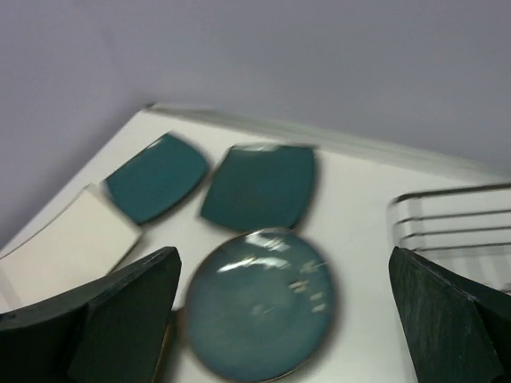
Is there more horizontal room between the dish rack @ column 502, row 235 and the left edge of the photo than between it and the right edge?
Answer: yes
Suppose the photo fades out column by column, beginning on the right. Is the dish rack @ column 502, row 235 gone before the middle of the picture?
Answer: yes
